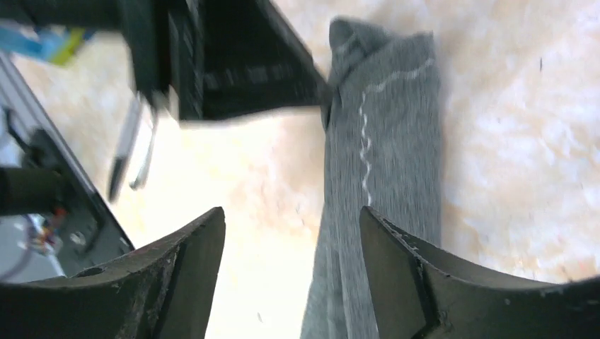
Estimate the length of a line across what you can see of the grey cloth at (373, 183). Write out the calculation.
Physical size ~ 7.6 cm
Edge pixels: (325, 179), (439, 189)
Size in pixels = sqrt((439 - 325)**2 + (189 - 179)**2) = 114 px
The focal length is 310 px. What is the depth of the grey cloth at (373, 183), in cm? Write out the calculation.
Distance from the camera = focal length * physical size / size in pixels = 310 * 7.6 / 114 = 20.7 cm
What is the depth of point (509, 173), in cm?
19.2
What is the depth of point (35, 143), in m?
0.423
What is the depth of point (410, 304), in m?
0.084
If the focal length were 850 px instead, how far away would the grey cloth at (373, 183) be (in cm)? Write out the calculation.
Distance from the camera = focal length * physical size / size in pixels = 850 * 7.6 / 114 = 56.7 cm
